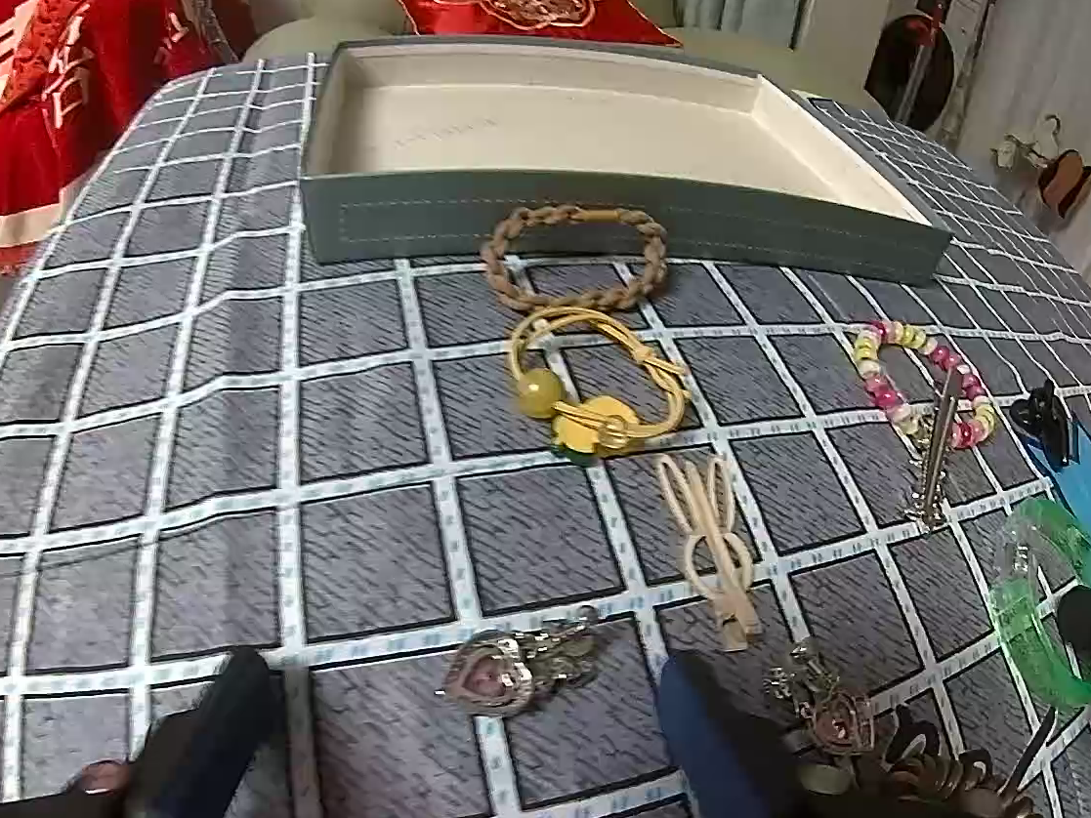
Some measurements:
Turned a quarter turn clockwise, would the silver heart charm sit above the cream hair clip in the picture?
Yes.
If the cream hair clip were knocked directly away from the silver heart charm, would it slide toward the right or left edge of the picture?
Right.
